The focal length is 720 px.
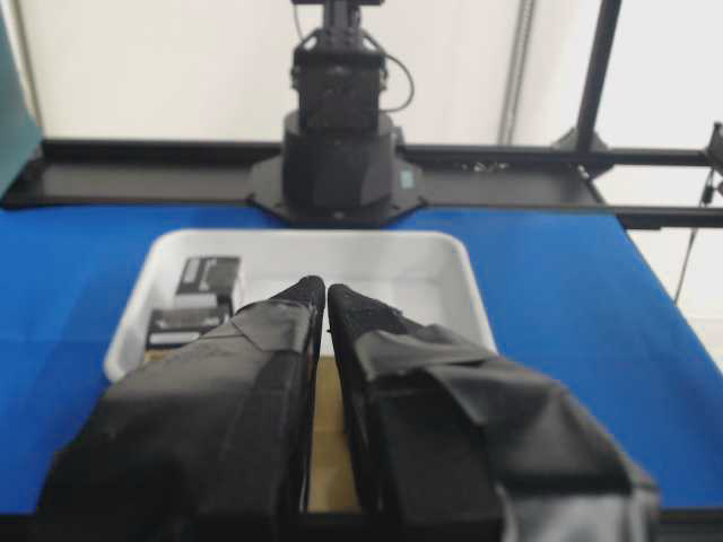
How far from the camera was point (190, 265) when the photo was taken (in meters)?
0.583

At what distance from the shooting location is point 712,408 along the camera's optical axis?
542 mm

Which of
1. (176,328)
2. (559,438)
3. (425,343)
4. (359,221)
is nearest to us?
(559,438)

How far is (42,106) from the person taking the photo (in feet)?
4.232

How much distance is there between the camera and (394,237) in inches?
25.54

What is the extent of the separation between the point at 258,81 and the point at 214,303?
815mm

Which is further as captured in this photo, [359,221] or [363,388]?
[359,221]

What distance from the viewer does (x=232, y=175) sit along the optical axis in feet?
2.744

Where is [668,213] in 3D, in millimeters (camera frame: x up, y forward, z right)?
(59, 805, 359)

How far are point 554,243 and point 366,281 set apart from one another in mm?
210

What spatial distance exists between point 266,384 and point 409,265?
23.41 inches

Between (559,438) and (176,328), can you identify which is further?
(176,328)

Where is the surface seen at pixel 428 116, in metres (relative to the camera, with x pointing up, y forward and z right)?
(0.280, 1.346, 0.151)

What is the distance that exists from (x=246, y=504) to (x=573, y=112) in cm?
138.5

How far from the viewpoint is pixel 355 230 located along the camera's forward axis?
2.312ft

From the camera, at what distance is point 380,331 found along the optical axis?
93 millimetres

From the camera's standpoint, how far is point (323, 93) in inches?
26.07

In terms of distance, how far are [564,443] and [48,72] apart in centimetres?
136.3

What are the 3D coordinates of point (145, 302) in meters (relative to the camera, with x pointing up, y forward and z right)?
(-0.028, 0.566, -0.160)

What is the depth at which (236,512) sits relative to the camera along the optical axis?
5.4 centimetres

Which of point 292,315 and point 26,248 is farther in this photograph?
point 26,248

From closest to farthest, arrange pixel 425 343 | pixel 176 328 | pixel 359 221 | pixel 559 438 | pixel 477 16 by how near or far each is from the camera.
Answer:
pixel 559 438 → pixel 425 343 → pixel 176 328 → pixel 359 221 → pixel 477 16

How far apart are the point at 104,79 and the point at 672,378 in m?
1.074
